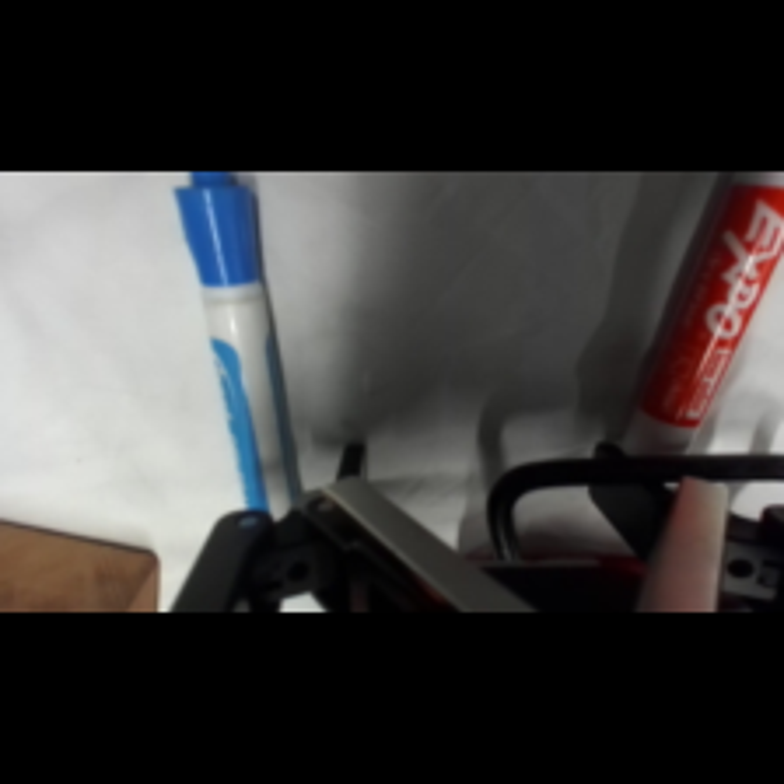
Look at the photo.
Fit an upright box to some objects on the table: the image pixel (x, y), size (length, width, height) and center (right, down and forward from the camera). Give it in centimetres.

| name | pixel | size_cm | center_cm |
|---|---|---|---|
| blue marker | [218, 211] | [10.4, 1.7, 1.7] | [-4.3, -0.9, 13.0] |

